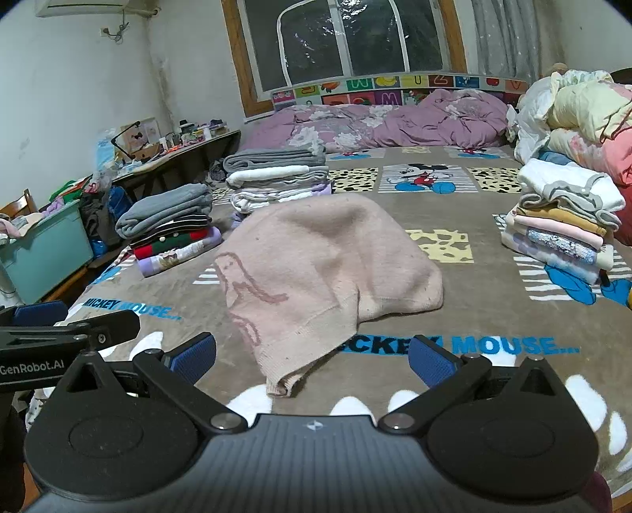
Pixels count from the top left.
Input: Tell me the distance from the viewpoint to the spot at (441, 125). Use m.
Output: 1.30 m
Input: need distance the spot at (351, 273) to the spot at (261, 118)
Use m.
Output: 1.83 m
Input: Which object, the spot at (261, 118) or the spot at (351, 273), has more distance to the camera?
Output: the spot at (261, 118)
